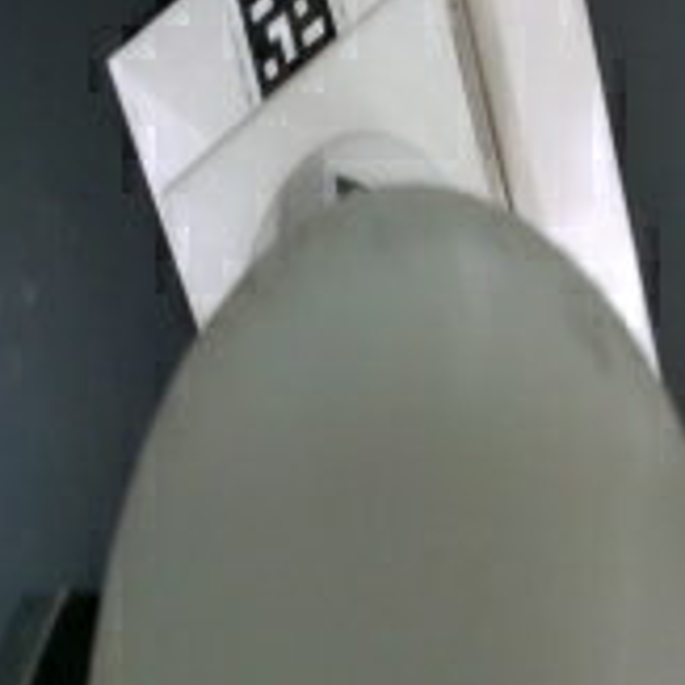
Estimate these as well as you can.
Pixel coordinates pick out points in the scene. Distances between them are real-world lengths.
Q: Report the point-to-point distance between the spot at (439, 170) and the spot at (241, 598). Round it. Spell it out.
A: seven centimetres
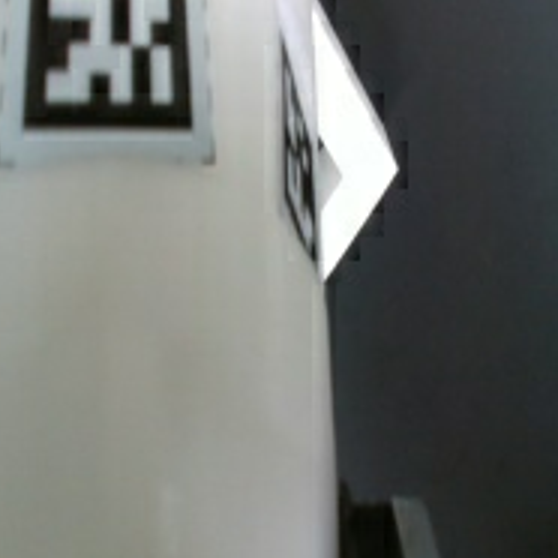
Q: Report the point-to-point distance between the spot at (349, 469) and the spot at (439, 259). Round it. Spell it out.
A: twelve centimetres
